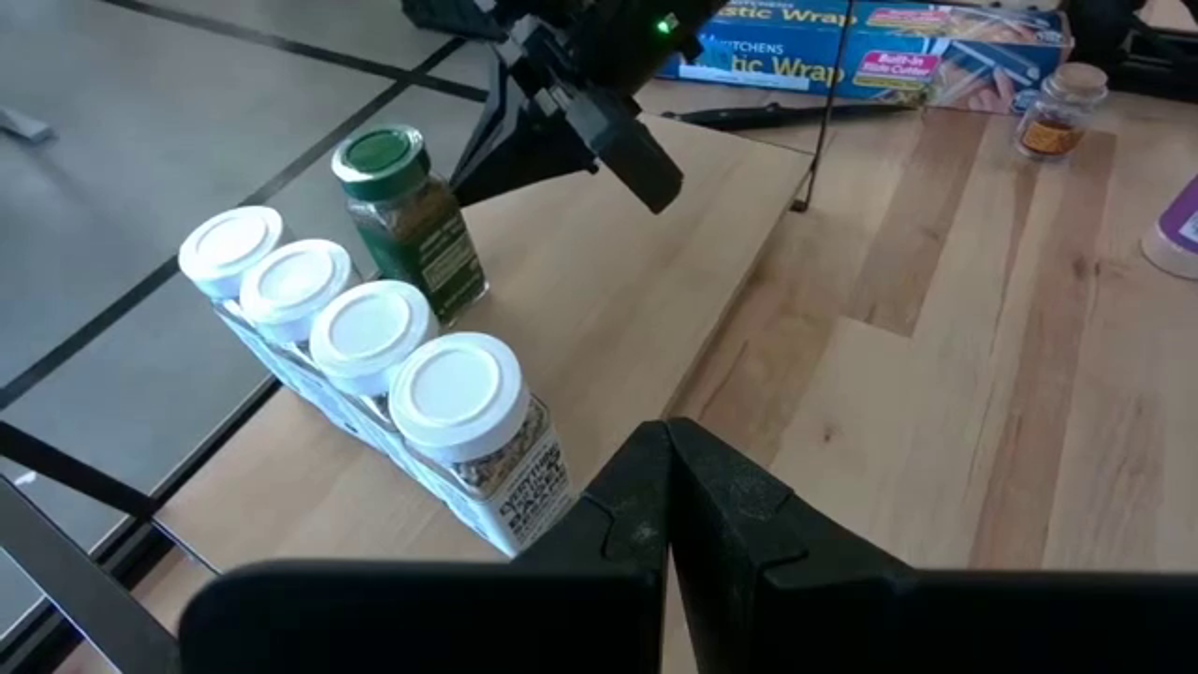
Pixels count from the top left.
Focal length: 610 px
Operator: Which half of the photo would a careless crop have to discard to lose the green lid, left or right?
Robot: left
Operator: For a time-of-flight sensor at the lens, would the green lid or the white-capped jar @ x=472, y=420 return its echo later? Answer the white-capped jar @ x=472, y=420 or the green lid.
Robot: the green lid
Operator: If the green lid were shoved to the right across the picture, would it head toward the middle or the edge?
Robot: the middle
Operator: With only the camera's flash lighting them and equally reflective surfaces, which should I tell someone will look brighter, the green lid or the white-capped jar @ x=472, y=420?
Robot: the white-capped jar
